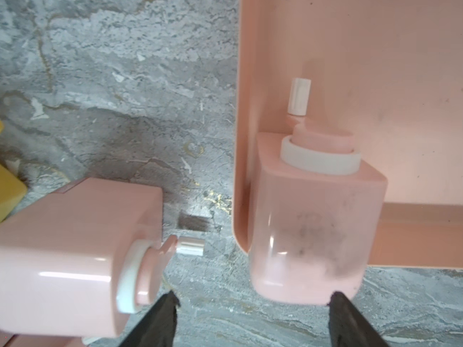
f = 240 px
Given the fingertips' 37 centimetres straight-line range, does the pink tray located at (x=454, y=59) lie out of range? (yes/no)
Answer: no
To reach the pink tray located at (x=454, y=59), does the pink pump bottle located at (x=319, y=191) need to go left or right, judging by the image?
Answer: right
hey, quick one: if someone slid the pink tray located at (x=454, y=59) over to the pink pump bottle located at (x=319, y=191), would it be getting closer to the camera or farther from it?
Answer: closer
In the image, which vertical direction moves the gripper toward the pink pump bottle located at (x=319, y=191)?
Answer: up
